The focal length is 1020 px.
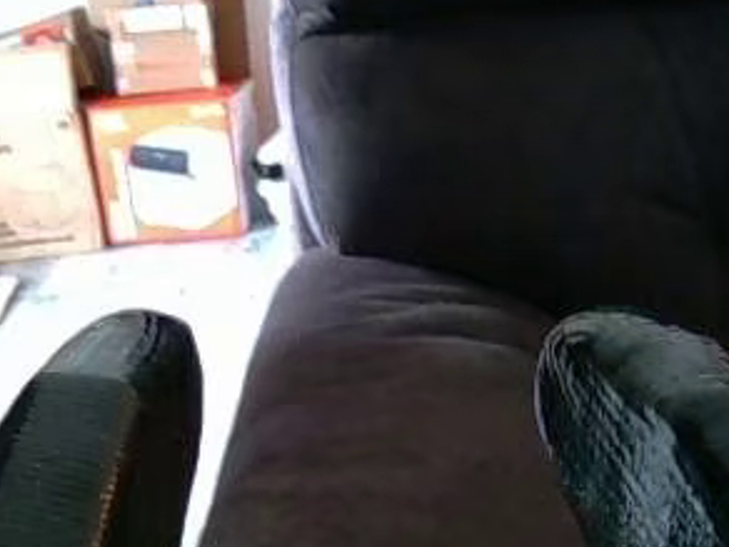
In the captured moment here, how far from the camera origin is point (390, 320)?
663mm

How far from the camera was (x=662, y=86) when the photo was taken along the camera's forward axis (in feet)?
2.527

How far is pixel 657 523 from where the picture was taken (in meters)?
0.077

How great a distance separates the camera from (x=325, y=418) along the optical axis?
538mm

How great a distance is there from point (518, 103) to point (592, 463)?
68.4 cm

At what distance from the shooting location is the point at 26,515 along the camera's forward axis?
0.206 ft

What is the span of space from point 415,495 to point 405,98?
1.247 ft

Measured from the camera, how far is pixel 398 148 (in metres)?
0.753

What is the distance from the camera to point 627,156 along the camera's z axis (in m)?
0.759

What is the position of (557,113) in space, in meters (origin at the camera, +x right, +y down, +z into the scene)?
(0.142, -0.119, 0.755)

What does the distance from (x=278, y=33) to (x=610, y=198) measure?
0.294 metres

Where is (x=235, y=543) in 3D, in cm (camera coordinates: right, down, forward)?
(-5.8, 12.0, 44.6)

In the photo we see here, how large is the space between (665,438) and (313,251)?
737 millimetres

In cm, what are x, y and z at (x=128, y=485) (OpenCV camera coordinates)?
(-1.6, 1.4, 6.7)

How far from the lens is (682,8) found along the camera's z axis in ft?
2.580

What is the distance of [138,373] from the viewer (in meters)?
0.079

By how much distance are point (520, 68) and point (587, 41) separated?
5.8 cm

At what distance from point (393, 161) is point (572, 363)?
2.164ft
